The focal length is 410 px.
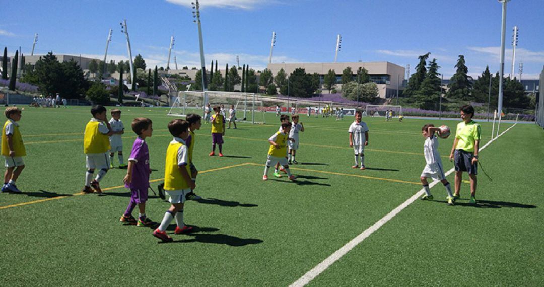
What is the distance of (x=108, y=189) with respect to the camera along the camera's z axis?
8938mm

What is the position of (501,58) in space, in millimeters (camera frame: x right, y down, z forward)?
(33614, -12481, 59562)

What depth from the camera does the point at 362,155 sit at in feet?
41.8

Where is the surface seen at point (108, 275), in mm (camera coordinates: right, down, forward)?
(-1832, 1482, 4566)

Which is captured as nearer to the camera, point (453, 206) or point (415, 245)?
point (415, 245)

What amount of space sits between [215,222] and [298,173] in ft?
17.1

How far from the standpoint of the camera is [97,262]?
4.93 m

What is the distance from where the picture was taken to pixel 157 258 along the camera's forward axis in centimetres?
513

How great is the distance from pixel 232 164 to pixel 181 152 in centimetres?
748

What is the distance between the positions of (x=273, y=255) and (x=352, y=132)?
325 inches

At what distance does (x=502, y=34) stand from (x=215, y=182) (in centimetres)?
6209

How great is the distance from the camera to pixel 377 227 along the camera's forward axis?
6.63 metres

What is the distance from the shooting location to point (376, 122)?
4997 centimetres

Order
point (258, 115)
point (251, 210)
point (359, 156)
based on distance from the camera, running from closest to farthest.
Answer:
point (251, 210) → point (359, 156) → point (258, 115)

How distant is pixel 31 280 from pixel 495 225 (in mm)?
6917

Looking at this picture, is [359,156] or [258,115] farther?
[258,115]

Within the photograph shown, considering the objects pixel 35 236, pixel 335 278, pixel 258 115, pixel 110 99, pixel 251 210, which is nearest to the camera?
pixel 335 278

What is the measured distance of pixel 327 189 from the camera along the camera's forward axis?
31.6 feet

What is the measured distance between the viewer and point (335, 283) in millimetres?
4512

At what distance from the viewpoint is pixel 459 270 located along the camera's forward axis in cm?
498

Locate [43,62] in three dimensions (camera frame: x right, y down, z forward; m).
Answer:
(-39.21, -13.96, 69.94)

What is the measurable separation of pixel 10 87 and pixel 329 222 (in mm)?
76908

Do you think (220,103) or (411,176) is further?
(220,103)
